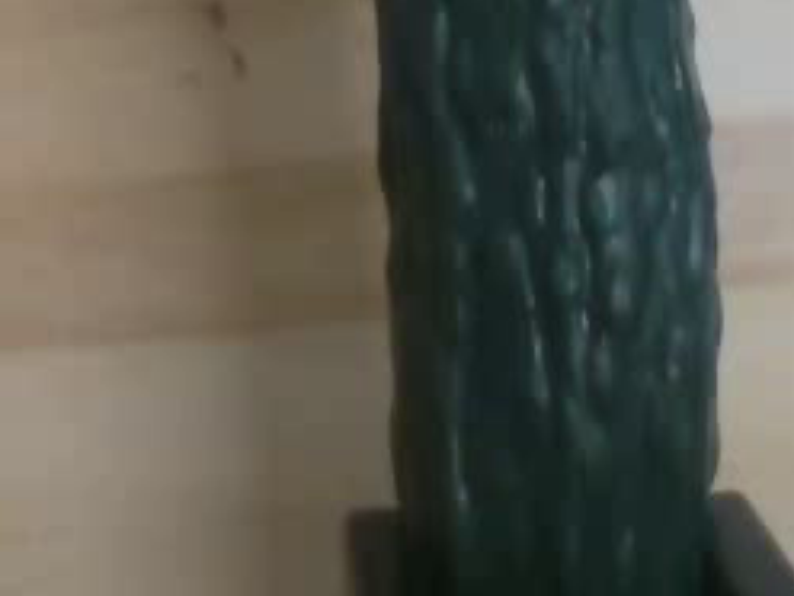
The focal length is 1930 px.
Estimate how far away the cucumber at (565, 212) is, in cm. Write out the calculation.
True size ≈ 2.8 cm
Edge pixels: (392, 229), (710, 199)
Size in pixels = sqrt((710 - 392)^2 + (229 - 199)^2) = 319 px
Distance = focal length * true size / size in pixels = 1930 * 2.8 / 319 = 16.9 cm
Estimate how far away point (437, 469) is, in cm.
16.4
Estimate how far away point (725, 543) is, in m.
0.165
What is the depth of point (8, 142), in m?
0.270
